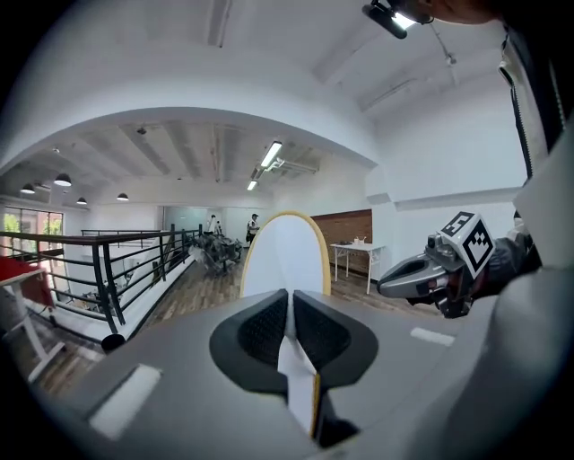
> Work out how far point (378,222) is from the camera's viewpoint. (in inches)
85.4
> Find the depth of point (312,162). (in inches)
156.5
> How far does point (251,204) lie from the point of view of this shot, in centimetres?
573.0
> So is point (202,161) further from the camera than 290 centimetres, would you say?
yes
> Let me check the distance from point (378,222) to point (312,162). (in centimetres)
278.2
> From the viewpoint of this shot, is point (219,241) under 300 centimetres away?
no
